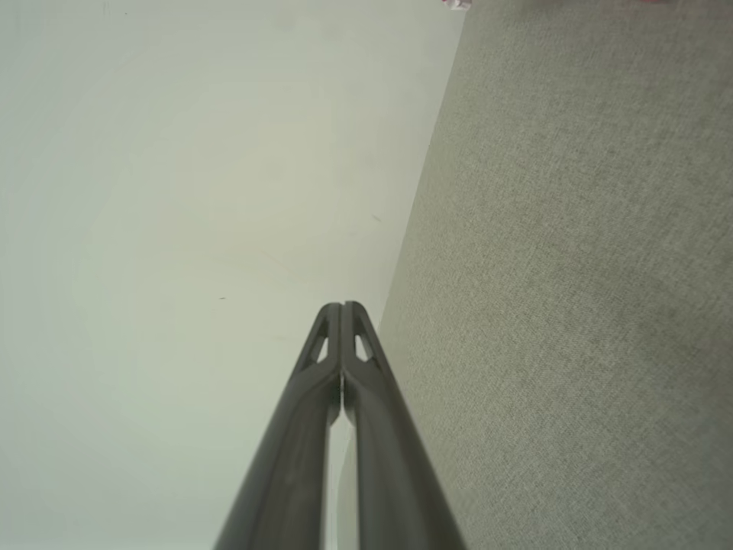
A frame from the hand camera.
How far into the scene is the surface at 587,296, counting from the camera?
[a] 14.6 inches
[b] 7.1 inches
[b] 7.1 inches
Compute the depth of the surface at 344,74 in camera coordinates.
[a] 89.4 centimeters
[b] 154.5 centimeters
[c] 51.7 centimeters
[c] 51.7 centimeters
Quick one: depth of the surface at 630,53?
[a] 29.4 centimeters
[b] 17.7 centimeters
[b] 17.7 centimeters
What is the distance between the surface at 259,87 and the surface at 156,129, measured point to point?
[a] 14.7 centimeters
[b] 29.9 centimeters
[a] 14.7 centimeters
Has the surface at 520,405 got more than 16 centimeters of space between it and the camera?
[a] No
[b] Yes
[b] Yes
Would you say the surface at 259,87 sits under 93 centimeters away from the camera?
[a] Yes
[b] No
[a] Yes
